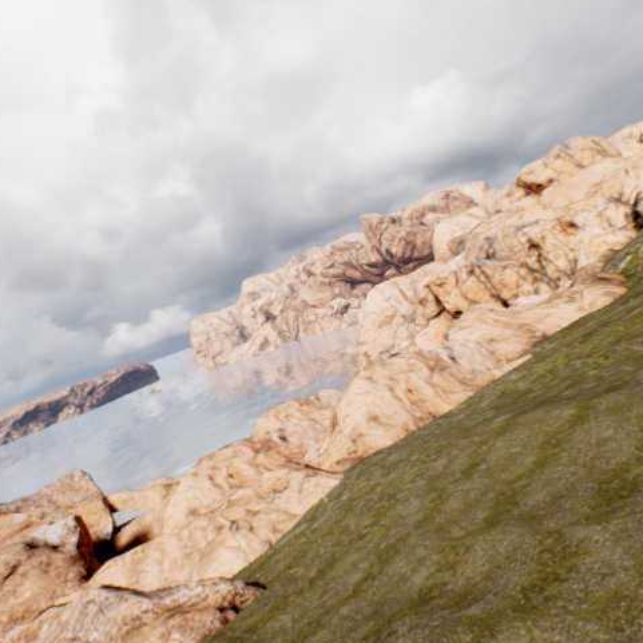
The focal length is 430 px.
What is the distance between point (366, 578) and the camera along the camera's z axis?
12973mm

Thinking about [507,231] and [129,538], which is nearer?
[129,538]

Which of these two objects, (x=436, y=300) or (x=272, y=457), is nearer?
(x=272, y=457)

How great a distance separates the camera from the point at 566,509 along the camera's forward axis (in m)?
10.3

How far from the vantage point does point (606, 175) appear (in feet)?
218

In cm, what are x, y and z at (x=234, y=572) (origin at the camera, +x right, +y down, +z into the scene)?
(-451, 1295, 2150)

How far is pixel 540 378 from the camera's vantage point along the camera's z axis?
89.6 feet

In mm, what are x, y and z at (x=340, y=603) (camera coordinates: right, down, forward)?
(516, 8309, 12436)

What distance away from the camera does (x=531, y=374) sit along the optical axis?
29344mm

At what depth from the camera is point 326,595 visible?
1345cm

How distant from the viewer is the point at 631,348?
2305cm

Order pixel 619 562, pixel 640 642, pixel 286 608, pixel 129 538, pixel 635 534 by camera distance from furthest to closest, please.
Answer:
pixel 129 538
pixel 286 608
pixel 635 534
pixel 619 562
pixel 640 642

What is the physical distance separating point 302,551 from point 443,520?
797 centimetres

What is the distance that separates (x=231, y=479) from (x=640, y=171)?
67.6 metres

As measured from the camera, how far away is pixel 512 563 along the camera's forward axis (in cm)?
921

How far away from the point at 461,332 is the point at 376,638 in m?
40.3

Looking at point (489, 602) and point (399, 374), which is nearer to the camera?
point (489, 602)

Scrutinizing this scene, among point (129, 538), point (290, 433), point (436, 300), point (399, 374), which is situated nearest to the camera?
point (399, 374)

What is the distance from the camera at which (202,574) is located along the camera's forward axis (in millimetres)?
21916

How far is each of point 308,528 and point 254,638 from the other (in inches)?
343

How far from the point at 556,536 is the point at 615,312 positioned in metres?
29.4

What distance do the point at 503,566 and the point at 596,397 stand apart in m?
10.0

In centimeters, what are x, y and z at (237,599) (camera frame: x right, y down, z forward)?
(-336, 1102, 1653)
